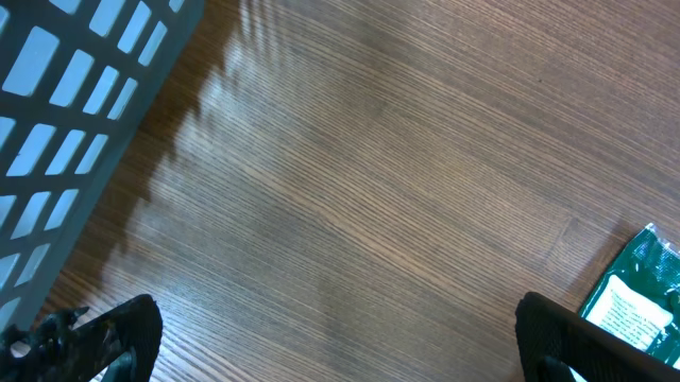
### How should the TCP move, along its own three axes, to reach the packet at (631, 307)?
Right: 20.9 cm, then down: 11.0 cm, then forward: 11.4 cm.

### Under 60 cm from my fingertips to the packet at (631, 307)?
Yes.

